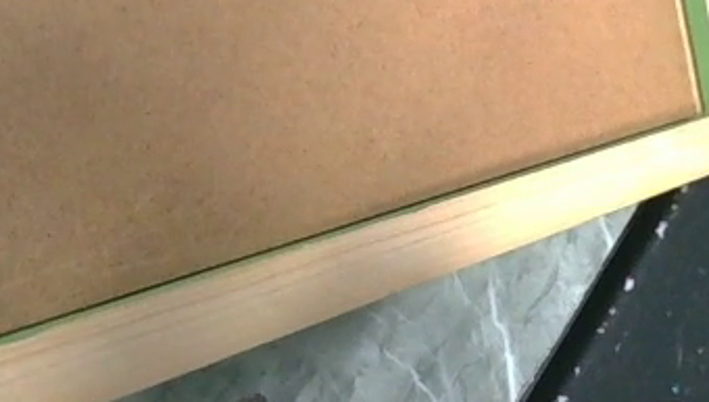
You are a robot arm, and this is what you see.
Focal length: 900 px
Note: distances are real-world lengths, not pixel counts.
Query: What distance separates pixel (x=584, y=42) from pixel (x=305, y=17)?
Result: 0.077 m.
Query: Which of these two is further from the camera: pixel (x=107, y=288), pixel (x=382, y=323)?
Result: Pixel (x=382, y=323).
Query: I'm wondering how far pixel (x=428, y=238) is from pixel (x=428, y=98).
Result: 0.031 m.
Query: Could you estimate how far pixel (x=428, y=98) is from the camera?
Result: 0.199 m.
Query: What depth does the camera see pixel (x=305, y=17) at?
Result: 0.186 m.
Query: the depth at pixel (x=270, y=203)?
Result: 0.178 m.
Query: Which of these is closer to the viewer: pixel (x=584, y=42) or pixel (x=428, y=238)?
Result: Pixel (x=428, y=238).
